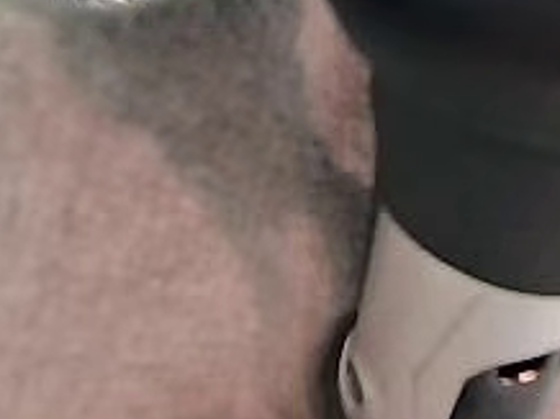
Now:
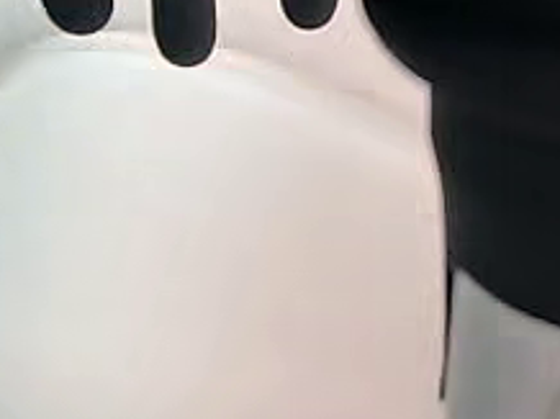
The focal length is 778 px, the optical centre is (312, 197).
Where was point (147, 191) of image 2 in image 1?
out of view
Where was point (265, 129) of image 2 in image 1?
out of view
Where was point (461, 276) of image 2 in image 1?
on the gripper
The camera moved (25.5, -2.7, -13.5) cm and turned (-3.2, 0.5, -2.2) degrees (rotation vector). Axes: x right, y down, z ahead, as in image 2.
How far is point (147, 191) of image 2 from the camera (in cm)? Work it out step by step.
Match in image 1: out of view, so can't triangulate
Depth ≈ 24.9 cm
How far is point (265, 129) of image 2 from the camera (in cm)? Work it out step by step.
Match in image 1: out of view, so can't triangulate
Depth ≈ 26.0 cm
